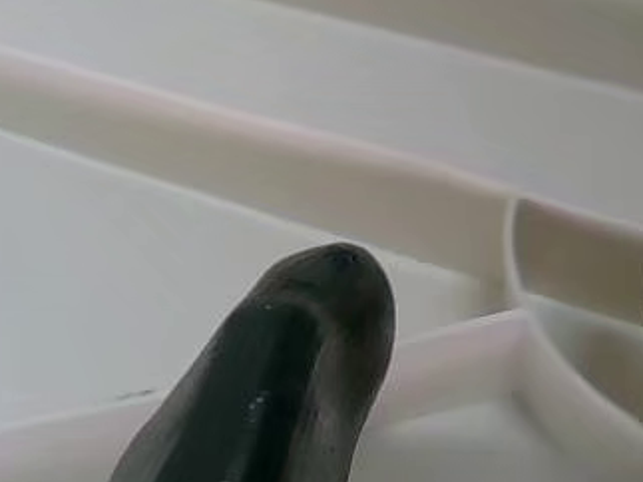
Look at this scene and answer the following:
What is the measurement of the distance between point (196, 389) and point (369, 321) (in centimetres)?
2.5

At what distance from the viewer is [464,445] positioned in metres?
0.11

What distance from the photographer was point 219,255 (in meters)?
0.14

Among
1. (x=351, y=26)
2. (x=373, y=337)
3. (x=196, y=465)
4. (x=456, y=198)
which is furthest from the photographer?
(x=351, y=26)

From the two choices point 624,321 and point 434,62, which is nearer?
point 624,321

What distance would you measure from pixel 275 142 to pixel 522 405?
62 mm

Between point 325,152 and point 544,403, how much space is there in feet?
0.18

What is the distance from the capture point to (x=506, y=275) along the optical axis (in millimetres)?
115

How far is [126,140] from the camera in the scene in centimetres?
15.3

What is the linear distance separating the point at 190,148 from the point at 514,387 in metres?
0.07

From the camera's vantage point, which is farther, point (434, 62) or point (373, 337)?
point (434, 62)

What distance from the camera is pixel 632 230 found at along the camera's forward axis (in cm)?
11.2

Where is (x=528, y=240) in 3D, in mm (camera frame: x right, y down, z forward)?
(31, 0, 119)

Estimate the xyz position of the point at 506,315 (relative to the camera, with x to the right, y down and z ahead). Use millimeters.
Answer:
(26, 11, 112)

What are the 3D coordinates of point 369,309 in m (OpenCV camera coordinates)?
(0.005, 0.008, 0.089)

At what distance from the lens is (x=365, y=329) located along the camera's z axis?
88mm

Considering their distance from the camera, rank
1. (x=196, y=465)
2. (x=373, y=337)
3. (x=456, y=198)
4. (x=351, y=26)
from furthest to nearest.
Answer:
(x=351, y=26)
(x=456, y=198)
(x=373, y=337)
(x=196, y=465)

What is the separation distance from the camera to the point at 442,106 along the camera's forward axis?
0.15m

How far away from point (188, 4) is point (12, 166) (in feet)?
0.17

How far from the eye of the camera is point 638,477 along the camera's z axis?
0.338ft

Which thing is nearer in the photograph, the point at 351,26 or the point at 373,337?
the point at 373,337

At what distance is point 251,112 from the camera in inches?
5.97

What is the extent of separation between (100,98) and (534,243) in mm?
85
